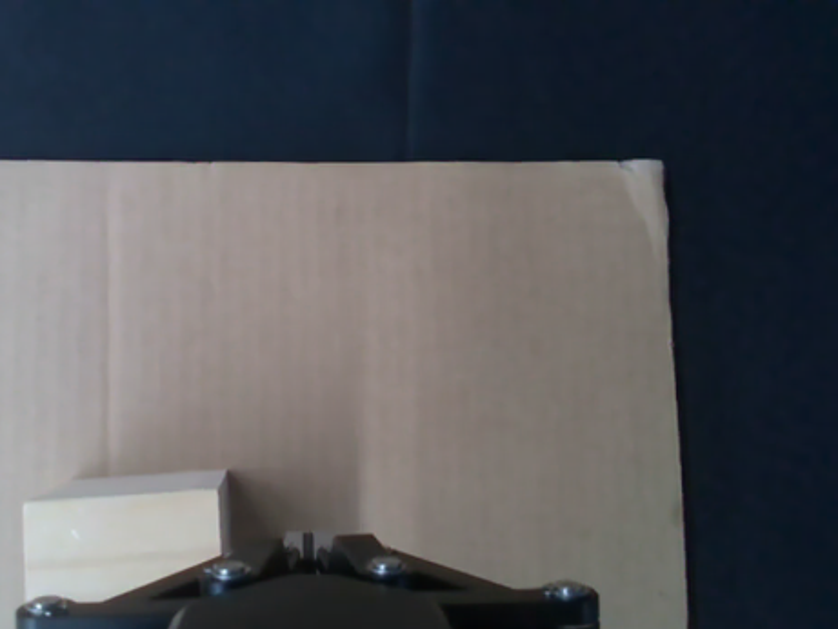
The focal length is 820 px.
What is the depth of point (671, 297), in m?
0.34
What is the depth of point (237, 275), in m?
0.33
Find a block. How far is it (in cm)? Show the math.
Position in the image: (119, 529)
Opposite edges: (24, 544), (227, 530)
Size in the image = √((227 − 24)² + (544 − 530)²) = 203 px
Real size ≈ 6.2 cm
Distance from the camera = focal length × real size / size in the image = 820 × 6.2 / 203 = 25.0 cm
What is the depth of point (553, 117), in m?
0.34
